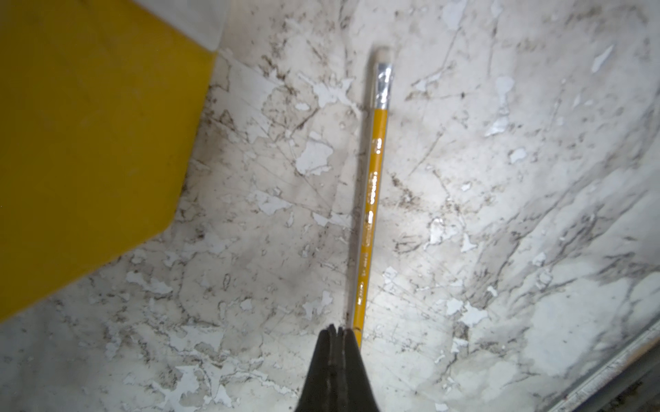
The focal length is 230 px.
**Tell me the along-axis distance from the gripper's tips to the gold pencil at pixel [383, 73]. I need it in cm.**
Approx. 4.1 centimeters.

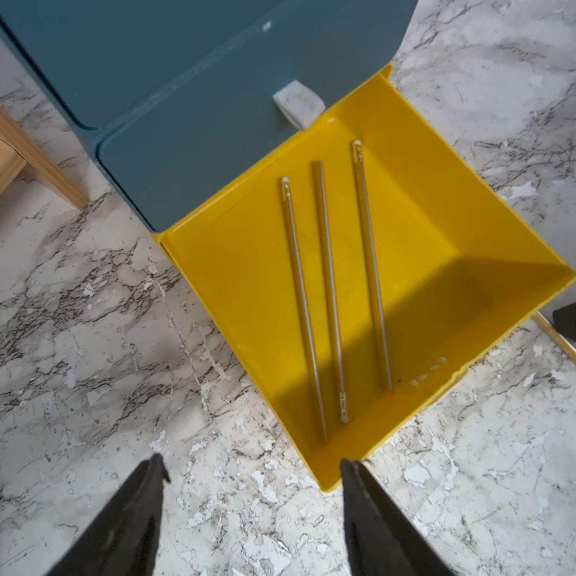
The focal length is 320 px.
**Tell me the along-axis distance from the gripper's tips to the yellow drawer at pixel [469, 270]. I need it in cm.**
Approx. 16.6 centimeters.

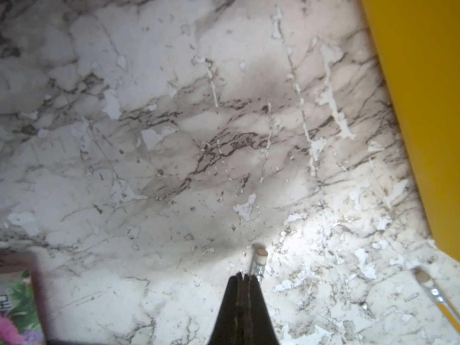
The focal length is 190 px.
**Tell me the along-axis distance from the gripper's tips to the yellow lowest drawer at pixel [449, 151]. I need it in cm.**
Approx. 0.7 centimeters.

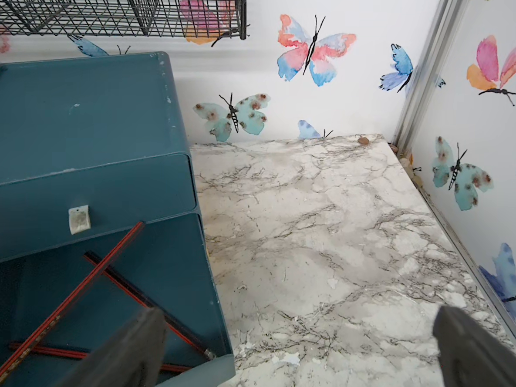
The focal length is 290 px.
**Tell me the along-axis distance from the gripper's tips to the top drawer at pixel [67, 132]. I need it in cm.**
Approx. 17.6 centimeters.

